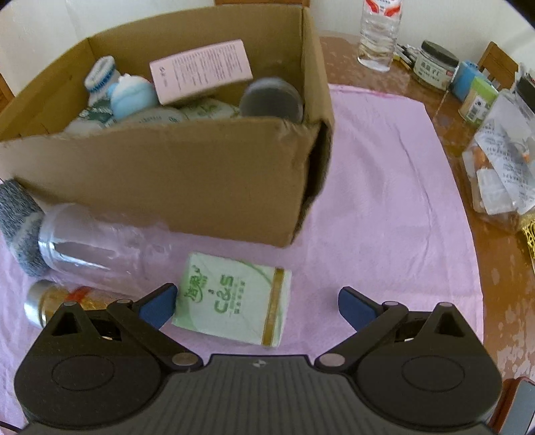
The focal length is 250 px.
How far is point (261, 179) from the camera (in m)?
0.101
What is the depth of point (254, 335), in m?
0.121
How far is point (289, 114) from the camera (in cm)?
18.6
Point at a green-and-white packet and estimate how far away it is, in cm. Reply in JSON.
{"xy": [227, 298], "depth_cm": 13.1}
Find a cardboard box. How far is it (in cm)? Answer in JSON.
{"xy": [246, 178], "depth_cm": 10.1}
